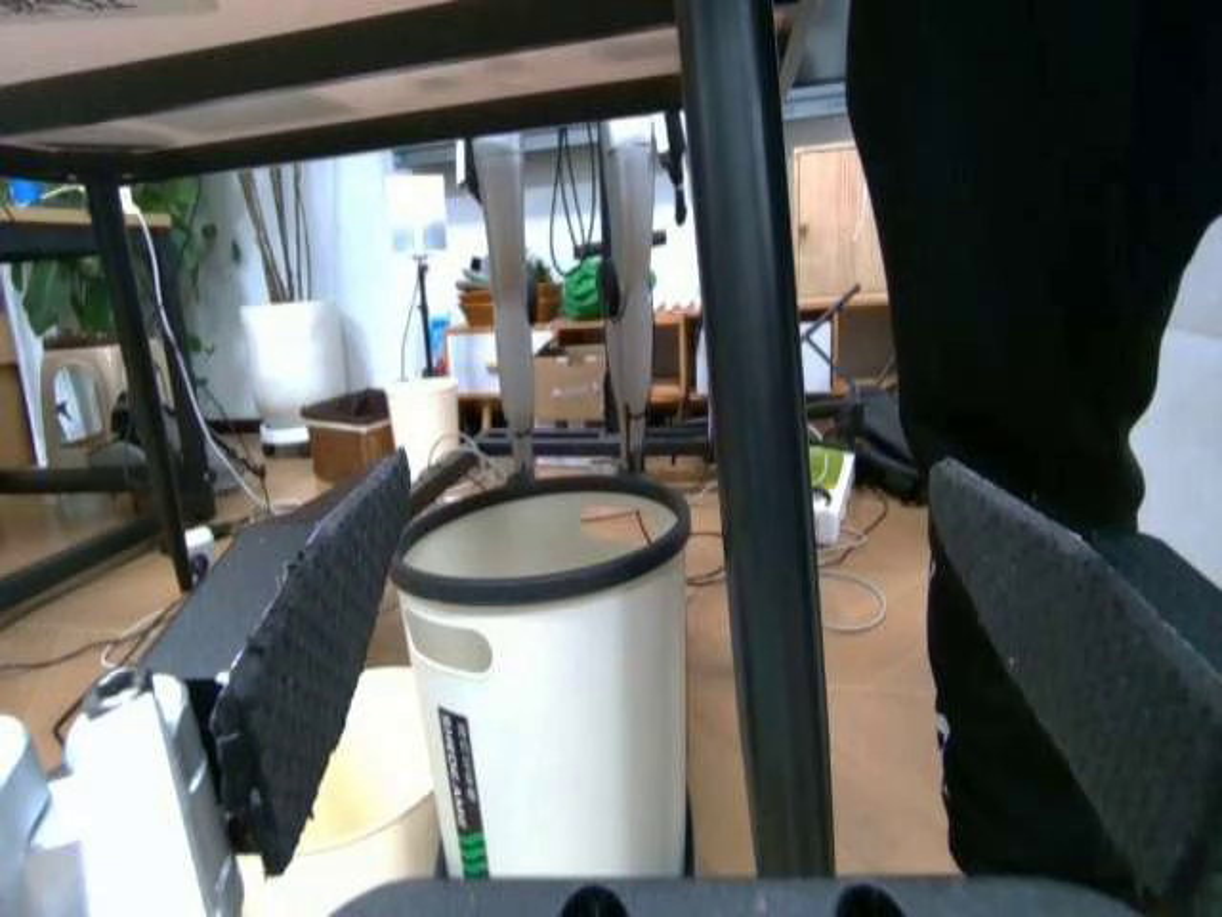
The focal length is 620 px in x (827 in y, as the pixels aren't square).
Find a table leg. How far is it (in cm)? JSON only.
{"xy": [745, 480], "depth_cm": 30.9}
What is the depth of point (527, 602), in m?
0.365
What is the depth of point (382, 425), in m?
2.189
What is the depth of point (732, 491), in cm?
31.5
